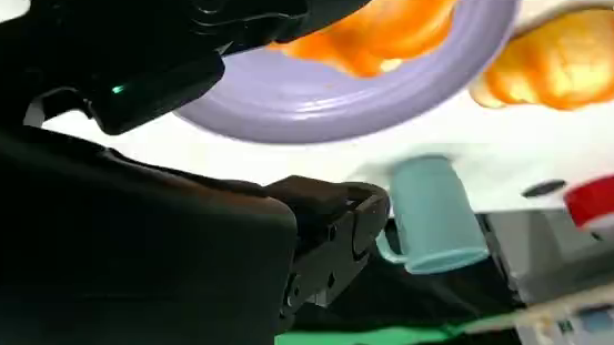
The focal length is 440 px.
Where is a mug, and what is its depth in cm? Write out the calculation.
Pixel: (442, 240)
Edge pixels: (399, 164), (442, 271)
Size in pixels = sqrt((442 - 399)^2 + (271 - 164)^2) = 115 px
Physical size ≈ 11.2 cm
Distance = focal length * physical size / size in pixels = 440 * 11.2 / 115 = 42.9 cm
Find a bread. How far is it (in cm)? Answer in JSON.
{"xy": [405, 21], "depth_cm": 18.6}
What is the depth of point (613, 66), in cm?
25.7
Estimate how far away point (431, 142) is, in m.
0.40
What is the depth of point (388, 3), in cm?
18.1
